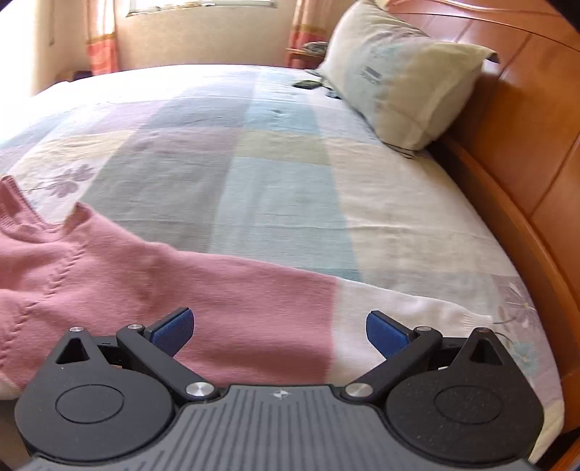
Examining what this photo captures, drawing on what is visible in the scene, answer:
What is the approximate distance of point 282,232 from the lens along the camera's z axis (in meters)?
0.330

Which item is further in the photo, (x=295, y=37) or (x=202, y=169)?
(x=295, y=37)

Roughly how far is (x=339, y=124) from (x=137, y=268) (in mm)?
581

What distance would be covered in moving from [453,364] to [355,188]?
1.274 ft

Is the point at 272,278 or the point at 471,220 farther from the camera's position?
the point at 471,220

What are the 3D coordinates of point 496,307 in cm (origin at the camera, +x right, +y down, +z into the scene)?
(29.1, 7.8, 27.3)

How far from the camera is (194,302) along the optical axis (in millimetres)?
233

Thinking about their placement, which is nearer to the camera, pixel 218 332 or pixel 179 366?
pixel 179 366

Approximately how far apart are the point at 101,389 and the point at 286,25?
8.476ft

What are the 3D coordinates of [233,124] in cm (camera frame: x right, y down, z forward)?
(-10.3, -27.2, 54.1)

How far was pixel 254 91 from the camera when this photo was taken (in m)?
0.759

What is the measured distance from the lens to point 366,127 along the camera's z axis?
2.083ft

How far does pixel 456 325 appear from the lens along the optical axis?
0.252 meters

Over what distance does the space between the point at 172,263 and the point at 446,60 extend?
0.631m

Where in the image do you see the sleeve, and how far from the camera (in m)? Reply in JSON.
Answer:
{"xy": [290, 311], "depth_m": 0.244}

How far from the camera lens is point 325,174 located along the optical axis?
43.6 centimetres

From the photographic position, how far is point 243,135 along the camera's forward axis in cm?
50.6

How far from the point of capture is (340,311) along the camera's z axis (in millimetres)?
252
